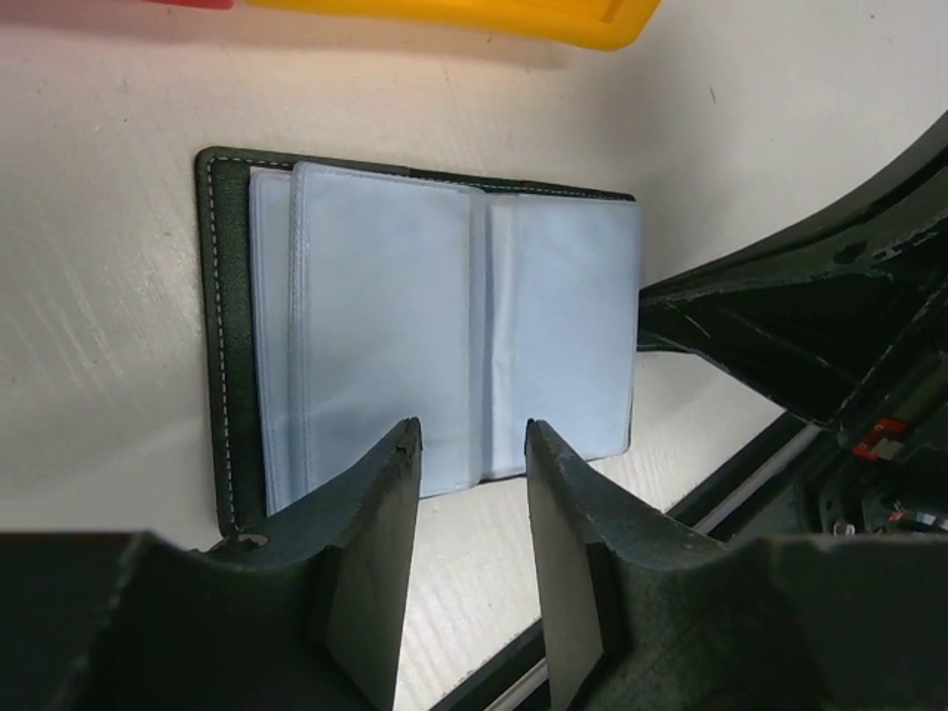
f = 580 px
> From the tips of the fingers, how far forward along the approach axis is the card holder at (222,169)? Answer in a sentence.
Looking down the gripper's axis, the fingertips are behind the card holder at (222,169) by 5.0 cm.
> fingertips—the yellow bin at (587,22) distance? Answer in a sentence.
Right now, the yellow bin at (587,22) is 12.3 cm from the gripper tips.
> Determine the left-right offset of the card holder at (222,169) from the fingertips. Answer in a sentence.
Relative to the jaws, the side-to-side position of the card holder at (222,169) is 6.3 cm left.
